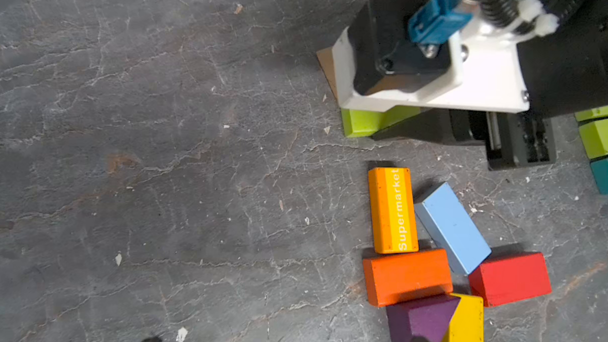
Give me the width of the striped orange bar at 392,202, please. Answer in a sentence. To fit around the striped orange bar at 392,202, the fingers should spread 0.031 m.
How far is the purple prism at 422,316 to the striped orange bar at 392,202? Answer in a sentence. The actual distance between the purple prism at 422,316 and the striped orange bar at 392,202 is close to 0.073 m.
